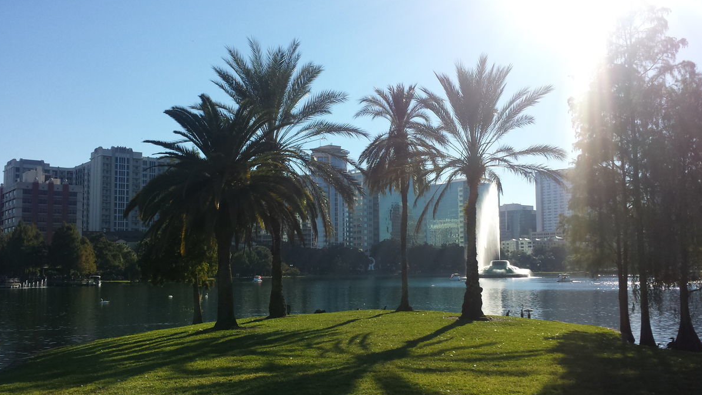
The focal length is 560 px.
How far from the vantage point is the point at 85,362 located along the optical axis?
16315 mm

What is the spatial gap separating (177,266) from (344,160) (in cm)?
1297

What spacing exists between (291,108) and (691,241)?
18.5 m

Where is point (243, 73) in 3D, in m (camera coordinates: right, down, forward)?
(-5.33, -6.13, 27.65)

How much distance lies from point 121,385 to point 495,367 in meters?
7.99

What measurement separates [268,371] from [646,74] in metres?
17.0

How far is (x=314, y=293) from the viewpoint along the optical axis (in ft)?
257

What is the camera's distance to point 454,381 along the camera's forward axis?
35.6 feet

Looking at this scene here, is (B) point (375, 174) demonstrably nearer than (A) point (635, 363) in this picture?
No

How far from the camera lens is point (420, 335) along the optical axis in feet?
58.7

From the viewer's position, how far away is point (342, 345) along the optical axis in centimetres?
1604

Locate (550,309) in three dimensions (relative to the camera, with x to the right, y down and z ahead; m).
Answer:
(17.55, 9.85, 49.40)

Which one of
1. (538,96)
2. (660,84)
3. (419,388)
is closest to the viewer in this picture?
(419,388)

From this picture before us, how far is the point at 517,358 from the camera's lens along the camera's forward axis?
1339cm

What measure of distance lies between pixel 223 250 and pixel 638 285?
16776mm

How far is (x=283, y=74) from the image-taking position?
27.6 m

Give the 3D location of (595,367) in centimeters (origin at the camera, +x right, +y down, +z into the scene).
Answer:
(536, 374, 1234)

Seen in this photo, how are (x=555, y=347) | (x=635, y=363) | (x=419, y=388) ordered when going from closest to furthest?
(x=419, y=388) → (x=635, y=363) → (x=555, y=347)

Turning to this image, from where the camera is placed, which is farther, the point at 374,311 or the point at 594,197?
the point at 374,311

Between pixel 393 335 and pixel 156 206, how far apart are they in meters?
10.8

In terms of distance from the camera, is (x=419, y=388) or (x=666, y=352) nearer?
(x=419, y=388)

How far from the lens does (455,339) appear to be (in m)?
16.9

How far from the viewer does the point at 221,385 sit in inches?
435
